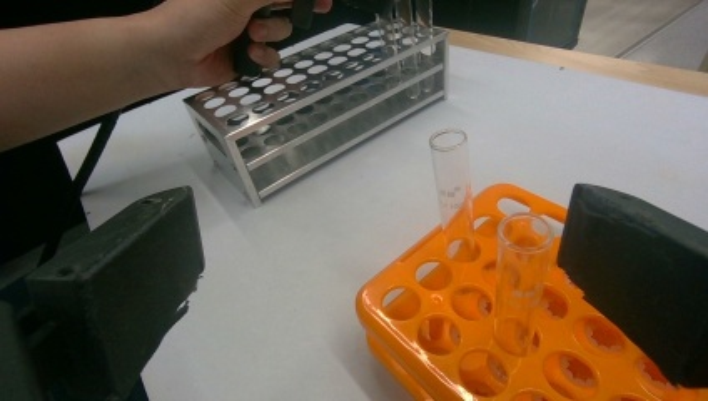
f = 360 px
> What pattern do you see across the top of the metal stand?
It has rows of round holes.
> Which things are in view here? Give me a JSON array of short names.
["orange plastic rack", "metal rack", "glass tubes", "person's hand and forearm", "black gripper jaws", "white tabletop"]
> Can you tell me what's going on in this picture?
Black gripper jaws frame an orange rack with clear glass tubes on a white table, while a person's hand holds something dark over a metal rack behind it.
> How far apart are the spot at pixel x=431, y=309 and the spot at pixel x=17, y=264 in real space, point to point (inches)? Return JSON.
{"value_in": 62}
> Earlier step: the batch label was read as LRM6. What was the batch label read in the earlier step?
It was LRM6.
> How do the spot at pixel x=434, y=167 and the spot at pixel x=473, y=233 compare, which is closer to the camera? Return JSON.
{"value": "spot at pixel x=434, y=167"}
